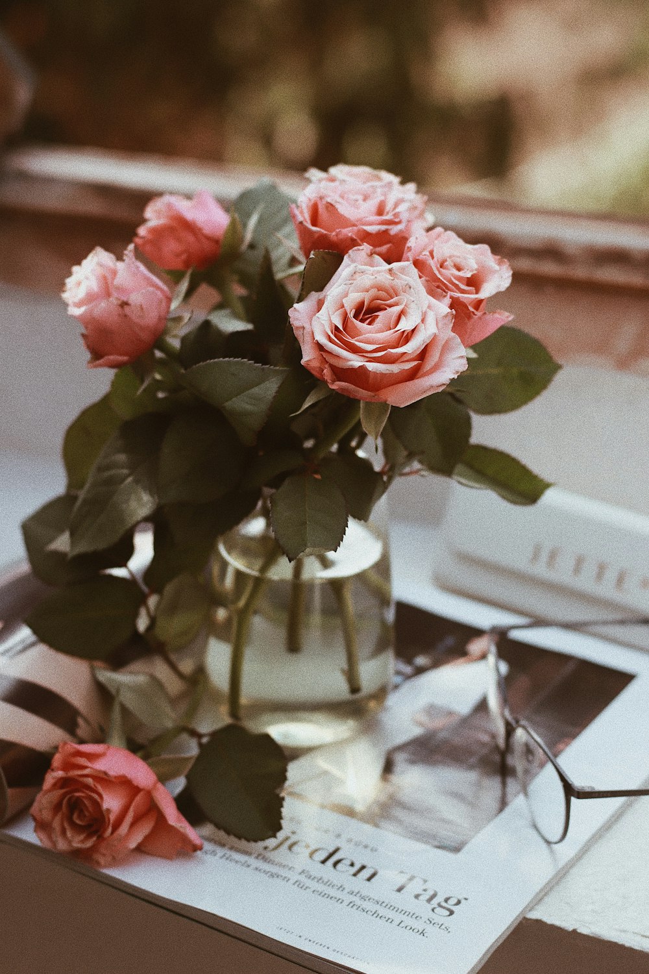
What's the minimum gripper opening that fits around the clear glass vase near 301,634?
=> 7.7 centimeters.
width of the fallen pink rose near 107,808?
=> 4.4 centimeters.
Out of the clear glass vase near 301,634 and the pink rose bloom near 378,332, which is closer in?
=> The pink rose bloom.
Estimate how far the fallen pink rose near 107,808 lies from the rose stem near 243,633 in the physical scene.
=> 10.6 centimeters.
